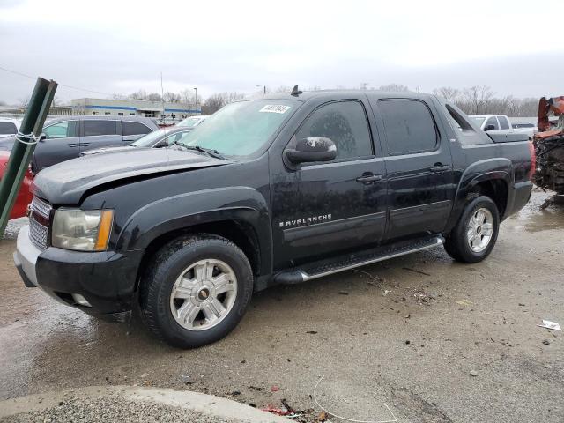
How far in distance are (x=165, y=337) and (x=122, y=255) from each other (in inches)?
26.3

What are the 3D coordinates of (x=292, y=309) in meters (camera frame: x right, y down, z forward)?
(0.09, 0.87, 4.08)

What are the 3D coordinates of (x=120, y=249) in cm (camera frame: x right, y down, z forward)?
(-102, 24, 292)

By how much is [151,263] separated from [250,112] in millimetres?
1761

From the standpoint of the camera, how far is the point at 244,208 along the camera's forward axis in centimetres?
336

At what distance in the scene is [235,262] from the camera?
337 cm

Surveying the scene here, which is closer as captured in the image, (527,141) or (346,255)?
(346,255)

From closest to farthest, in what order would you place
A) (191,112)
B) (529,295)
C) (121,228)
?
(121,228) → (529,295) → (191,112)

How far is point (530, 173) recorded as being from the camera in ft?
18.5

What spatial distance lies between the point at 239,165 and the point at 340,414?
1.82 m

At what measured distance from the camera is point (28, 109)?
130 inches

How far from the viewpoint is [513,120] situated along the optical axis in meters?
42.3

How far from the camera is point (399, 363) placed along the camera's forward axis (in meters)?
3.17

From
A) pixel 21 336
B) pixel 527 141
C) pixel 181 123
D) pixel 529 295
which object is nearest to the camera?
pixel 21 336

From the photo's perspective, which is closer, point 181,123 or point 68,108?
point 181,123

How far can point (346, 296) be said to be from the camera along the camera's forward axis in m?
4.37

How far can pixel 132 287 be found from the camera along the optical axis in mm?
3016

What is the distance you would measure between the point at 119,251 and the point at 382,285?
273 centimetres

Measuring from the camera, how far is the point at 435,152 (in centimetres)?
462

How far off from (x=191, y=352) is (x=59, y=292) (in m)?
0.98

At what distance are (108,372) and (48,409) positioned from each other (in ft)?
1.59

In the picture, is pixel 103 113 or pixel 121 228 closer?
pixel 121 228

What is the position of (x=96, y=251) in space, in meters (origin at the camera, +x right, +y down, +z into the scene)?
(-1.17, 0.25, 2.93)
